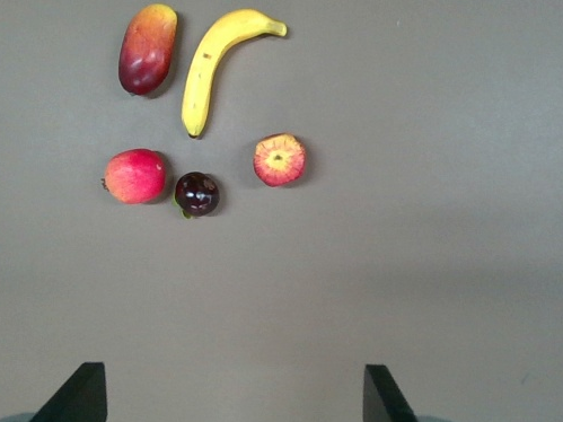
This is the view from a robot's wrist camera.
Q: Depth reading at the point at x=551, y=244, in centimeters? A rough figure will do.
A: ~61cm
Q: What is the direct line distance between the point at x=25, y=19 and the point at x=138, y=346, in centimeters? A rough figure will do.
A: ~50cm
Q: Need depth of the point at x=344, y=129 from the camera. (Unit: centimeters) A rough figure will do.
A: ~61cm
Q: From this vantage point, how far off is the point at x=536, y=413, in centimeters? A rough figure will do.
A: ~63cm
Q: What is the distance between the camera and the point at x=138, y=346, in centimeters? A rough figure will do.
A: ~65cm
